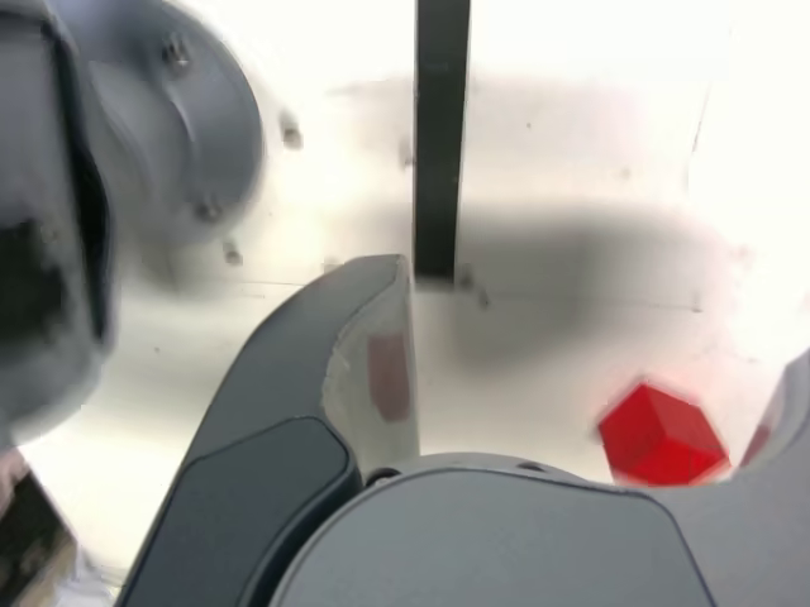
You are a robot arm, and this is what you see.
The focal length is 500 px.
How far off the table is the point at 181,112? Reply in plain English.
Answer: Its height is 21 mm.
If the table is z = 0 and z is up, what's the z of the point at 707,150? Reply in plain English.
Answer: It's 0 mm up.
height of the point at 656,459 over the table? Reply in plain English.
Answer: It's 41 mm up.
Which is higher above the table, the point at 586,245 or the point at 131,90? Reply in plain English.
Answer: The point at 131,90 is higher.
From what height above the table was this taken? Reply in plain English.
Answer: The camera is at 206 mm.
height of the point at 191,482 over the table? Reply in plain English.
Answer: Its height is 167 mm.
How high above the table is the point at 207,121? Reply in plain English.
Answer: It's 17 mm up.
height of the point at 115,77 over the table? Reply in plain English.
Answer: Its height is 30 mm.
